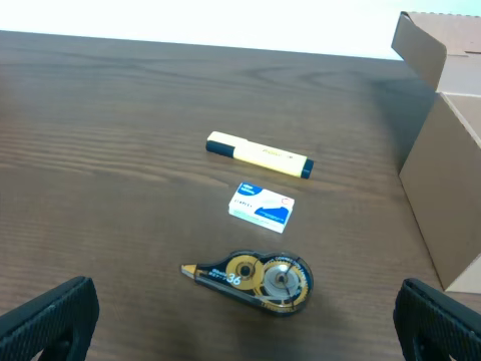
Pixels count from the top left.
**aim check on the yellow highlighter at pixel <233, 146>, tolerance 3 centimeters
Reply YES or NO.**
NO

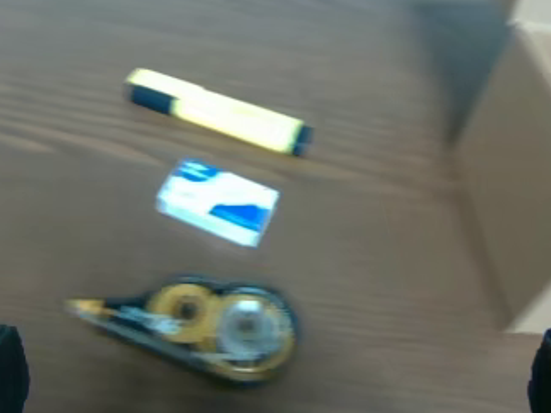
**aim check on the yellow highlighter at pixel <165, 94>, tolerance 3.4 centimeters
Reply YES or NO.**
NO

